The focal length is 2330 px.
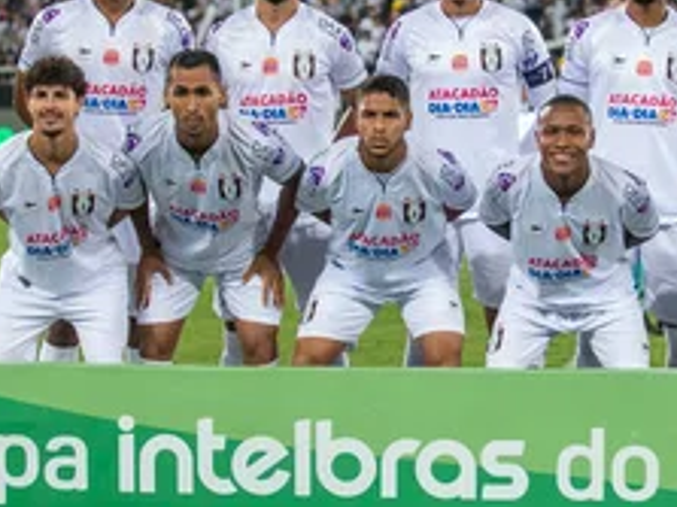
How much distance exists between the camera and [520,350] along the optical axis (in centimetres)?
901

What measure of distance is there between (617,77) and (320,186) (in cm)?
165

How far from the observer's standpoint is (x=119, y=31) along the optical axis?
34.4 feet

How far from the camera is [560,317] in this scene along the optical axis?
9059 mm

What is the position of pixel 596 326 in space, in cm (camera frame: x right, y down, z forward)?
(100, 28, 903)

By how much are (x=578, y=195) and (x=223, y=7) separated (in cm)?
2892

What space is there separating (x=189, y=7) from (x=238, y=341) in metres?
28.1

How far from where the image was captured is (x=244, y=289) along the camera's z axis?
9.69 meters

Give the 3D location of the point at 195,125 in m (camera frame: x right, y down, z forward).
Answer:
(-0.57, -0.51, 9.38)

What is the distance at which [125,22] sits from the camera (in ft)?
34.4

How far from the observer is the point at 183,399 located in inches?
300

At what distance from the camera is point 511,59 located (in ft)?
34.3

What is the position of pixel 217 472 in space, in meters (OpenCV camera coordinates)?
(-0.39, 0.71, 7.63)

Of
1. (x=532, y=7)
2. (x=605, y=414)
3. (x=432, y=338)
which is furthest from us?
(x=532, y=7)

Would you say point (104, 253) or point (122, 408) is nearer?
point (122, 408)

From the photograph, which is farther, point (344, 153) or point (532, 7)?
point (532, 7)

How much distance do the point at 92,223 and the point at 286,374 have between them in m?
1.96

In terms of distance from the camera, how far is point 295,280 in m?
10.7

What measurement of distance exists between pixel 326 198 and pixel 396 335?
473 centimetres

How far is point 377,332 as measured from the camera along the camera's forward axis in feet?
46.8

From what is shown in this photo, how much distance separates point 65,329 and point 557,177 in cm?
232

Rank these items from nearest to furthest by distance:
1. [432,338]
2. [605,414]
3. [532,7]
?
[605,414] → [432,338] → [532,7]

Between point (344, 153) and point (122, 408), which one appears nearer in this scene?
point (122, 408)
